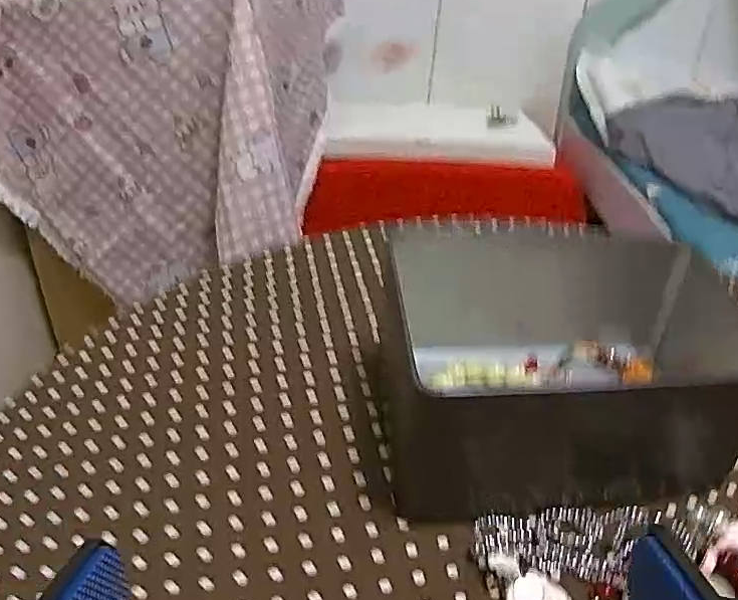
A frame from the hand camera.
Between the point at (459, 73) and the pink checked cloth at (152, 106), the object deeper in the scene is the point at (459, 73).
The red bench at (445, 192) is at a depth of 1430 mm.
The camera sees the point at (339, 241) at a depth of 373 mm.
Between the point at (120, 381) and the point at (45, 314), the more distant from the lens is the point at (45, 314).
